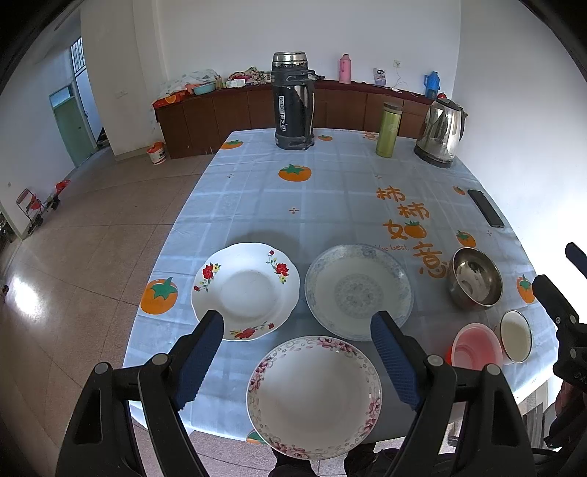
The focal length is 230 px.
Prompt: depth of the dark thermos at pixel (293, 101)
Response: 22.1 inches from the camera.

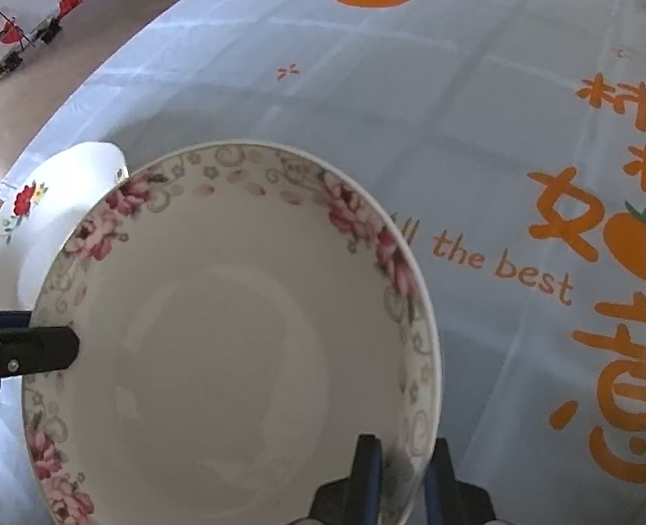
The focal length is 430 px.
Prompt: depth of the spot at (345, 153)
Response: 9.8 inches from the camera.

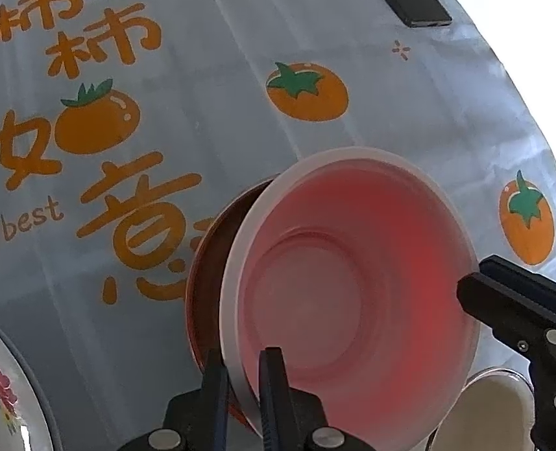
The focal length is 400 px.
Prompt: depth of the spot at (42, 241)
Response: 7.9 inches from the camera.

